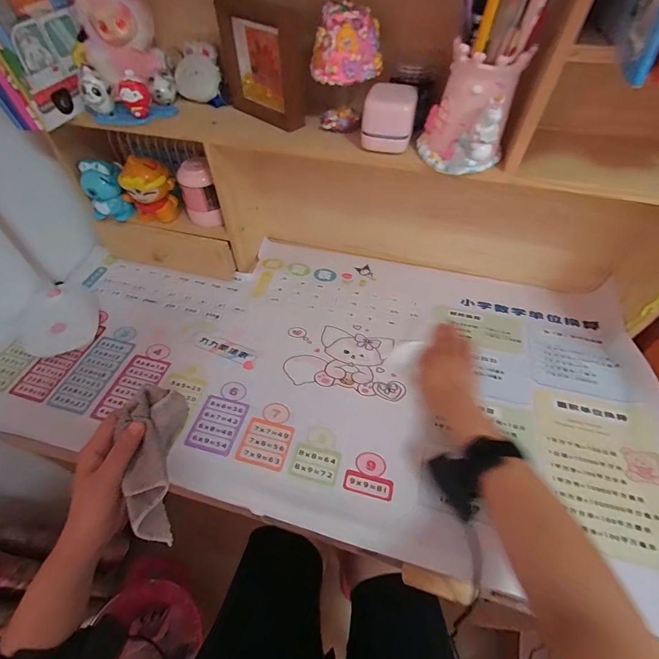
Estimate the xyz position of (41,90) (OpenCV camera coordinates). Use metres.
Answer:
(-0.368, -0.305, 0.435)

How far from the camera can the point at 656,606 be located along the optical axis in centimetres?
36.2

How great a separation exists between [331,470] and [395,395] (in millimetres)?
144

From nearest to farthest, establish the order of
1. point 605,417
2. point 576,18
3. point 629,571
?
point 576,18, point 629,571, point 605,417

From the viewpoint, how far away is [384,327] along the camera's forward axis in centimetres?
59.5

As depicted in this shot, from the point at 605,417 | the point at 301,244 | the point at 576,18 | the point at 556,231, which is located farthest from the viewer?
the point at 301,244

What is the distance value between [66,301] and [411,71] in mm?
630

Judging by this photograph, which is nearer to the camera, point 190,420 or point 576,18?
point 576,18

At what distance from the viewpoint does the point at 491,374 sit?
54.1 cm

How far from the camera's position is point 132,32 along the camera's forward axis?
46.7cm

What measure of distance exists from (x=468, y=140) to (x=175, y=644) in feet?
3.686

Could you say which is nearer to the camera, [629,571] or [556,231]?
[629,571]

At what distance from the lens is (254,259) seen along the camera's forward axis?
0.686 meters

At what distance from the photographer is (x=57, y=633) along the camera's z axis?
1.034 feet

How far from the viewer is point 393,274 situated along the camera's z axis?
0.675 metres

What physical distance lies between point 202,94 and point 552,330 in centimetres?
67.3

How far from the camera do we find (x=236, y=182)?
1.834 feet

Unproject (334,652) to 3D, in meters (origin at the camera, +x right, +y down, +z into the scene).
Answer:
(0.008, 0.497, 0.538)

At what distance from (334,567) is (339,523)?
246 mm

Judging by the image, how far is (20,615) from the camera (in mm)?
304

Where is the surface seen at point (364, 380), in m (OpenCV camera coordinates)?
(0.054, 0.077, 0.532)

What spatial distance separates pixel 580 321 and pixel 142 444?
690 mm
